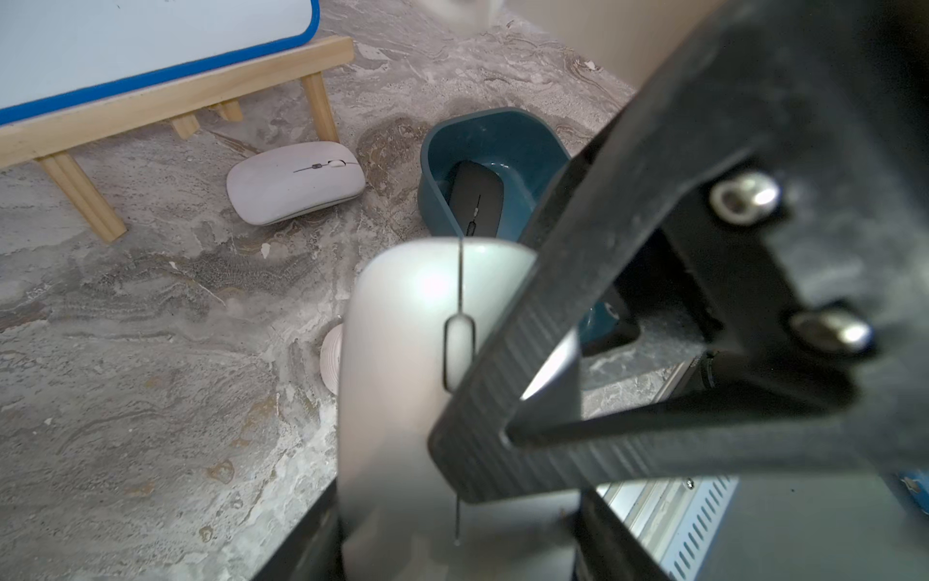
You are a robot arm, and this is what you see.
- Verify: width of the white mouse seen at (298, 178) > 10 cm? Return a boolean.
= false
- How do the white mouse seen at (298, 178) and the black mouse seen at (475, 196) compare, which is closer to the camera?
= white mouse
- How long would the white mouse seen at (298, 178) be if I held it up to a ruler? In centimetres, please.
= 10.5
